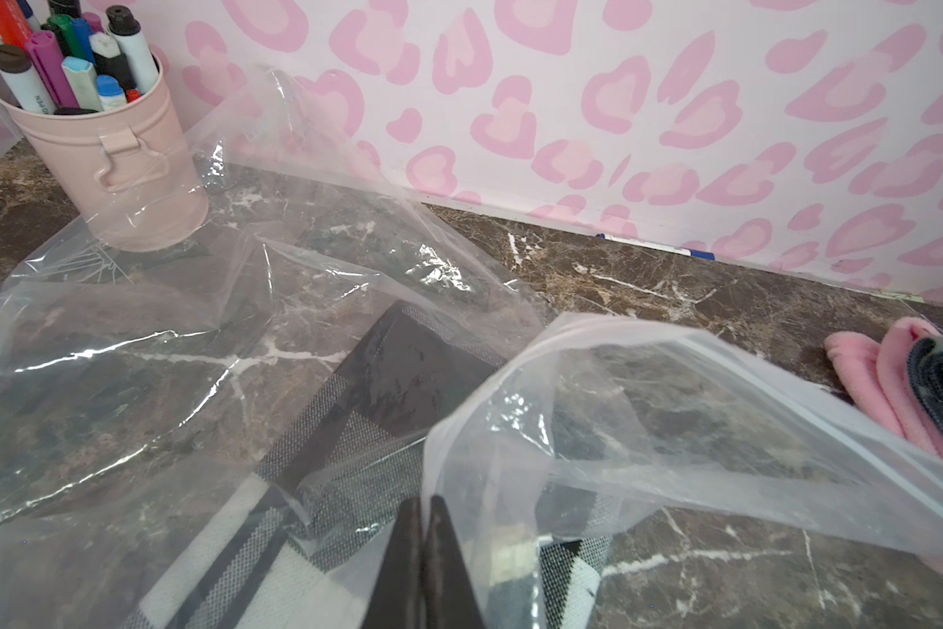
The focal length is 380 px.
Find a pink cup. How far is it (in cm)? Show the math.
Position in the image: (117, 156)
Edges: (54, 176), (169, 93)
Size in the image = √((169 - 54)² + (176 - 93)²) = 142 px
Actual size ≈ 9.1 cm
Depth = focal length × actual size / size in the image = 380 × 9.1 / 142 = 24.4 cm
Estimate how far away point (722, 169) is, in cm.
39.0
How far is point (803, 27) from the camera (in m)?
0.296
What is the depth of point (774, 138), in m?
0.363
